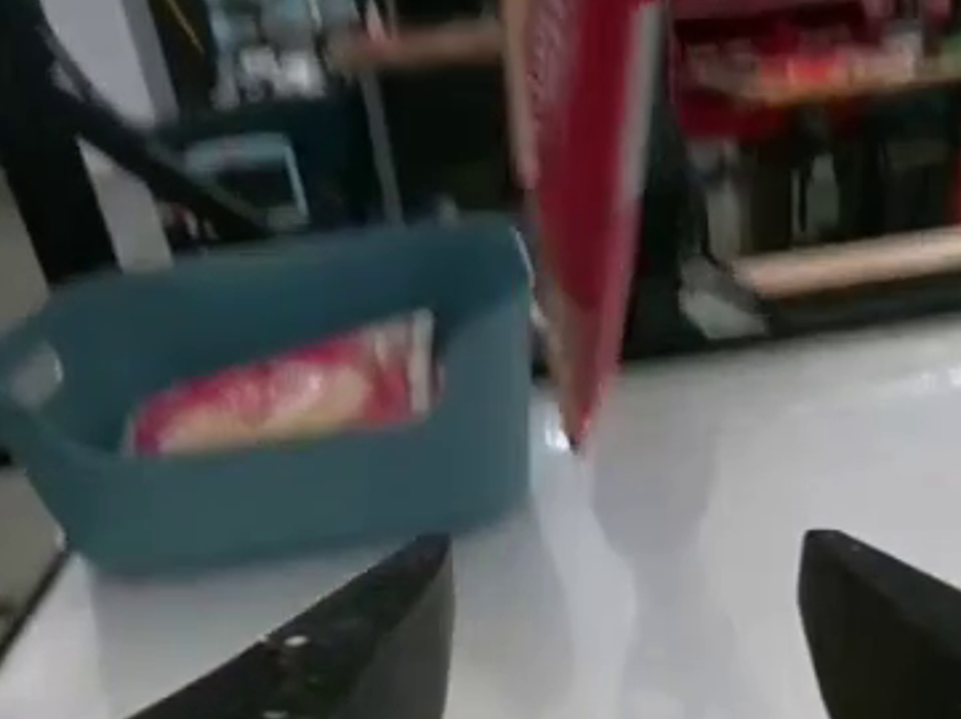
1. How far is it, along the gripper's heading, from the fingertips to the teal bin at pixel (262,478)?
26.4 centimeters
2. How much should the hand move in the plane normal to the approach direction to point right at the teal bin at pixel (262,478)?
13.9 centimeters to the left and 10.9 centimeters down
